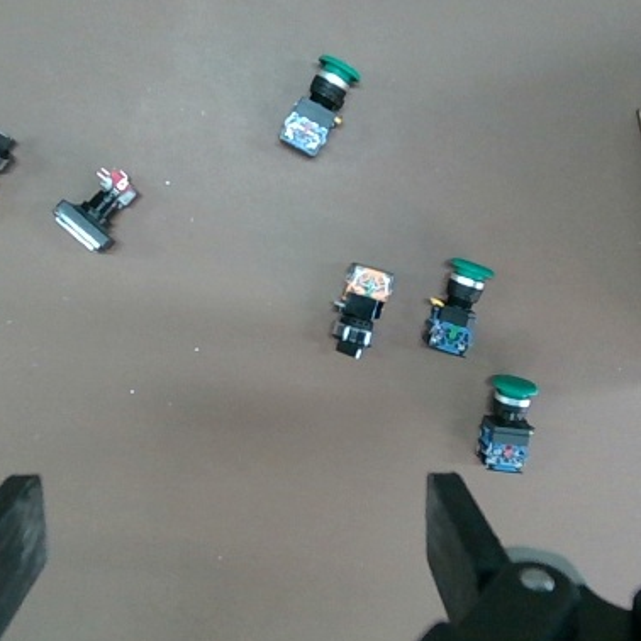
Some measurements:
How far is it from the fingertips to the green-capped push buttons @ (457,307)? Tell me briefly.
About 421 millimetres.
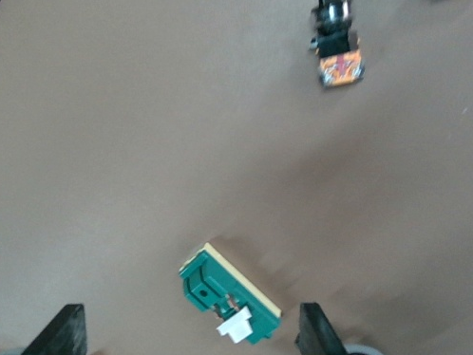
How far is it from the fingertips to the switch @ (228,297)? Tell me briefly.
About 235 millimetres.
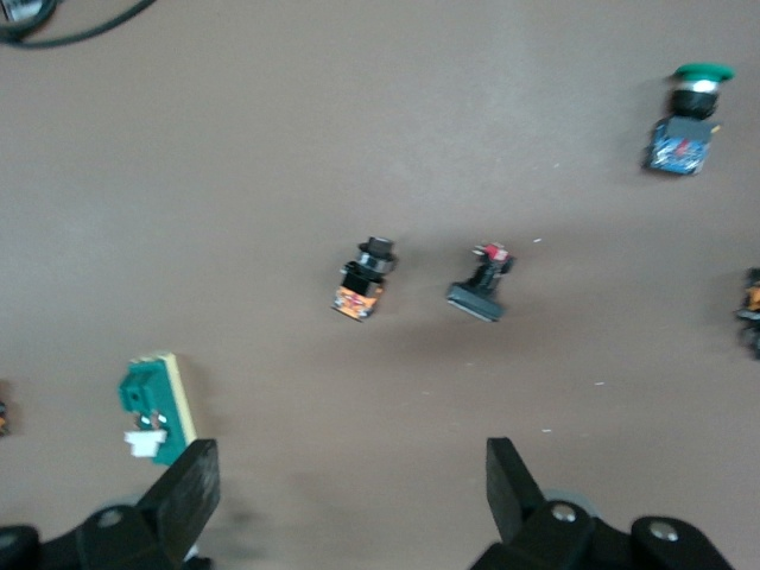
How far is it from the fingertips to the load switch @ (156,409)? Tell me briefly.
About 393 millimetres.
